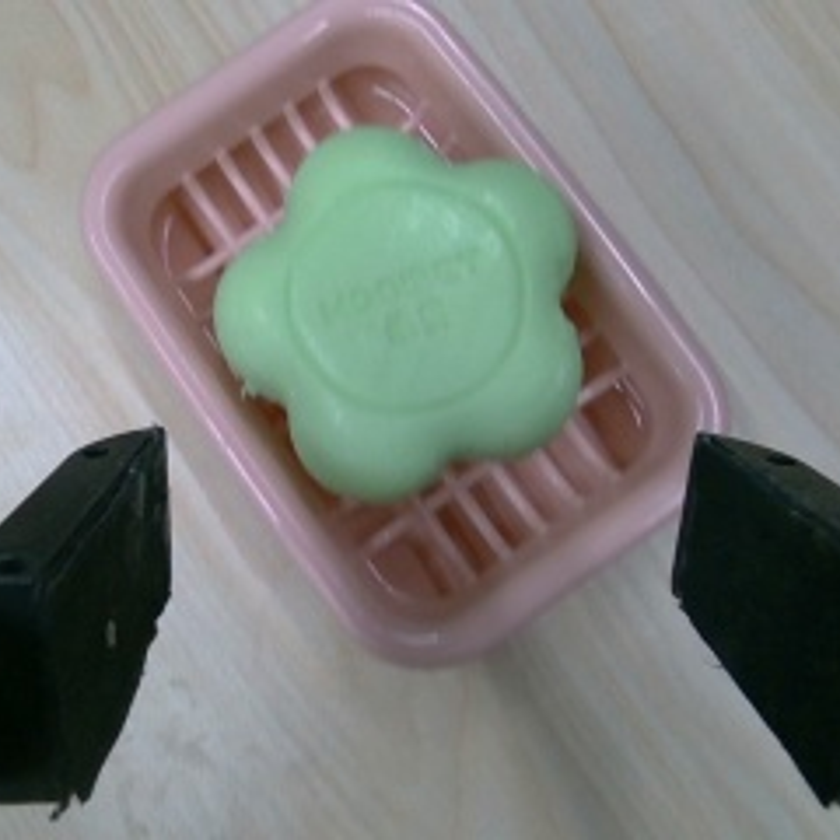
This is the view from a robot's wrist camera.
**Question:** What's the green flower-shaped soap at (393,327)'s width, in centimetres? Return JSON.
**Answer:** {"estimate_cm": 5.7}

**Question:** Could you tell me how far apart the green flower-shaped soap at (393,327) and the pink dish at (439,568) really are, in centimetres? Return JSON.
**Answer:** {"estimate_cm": 5.3}

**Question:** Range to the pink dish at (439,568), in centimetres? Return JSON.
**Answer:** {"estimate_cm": 15.1}

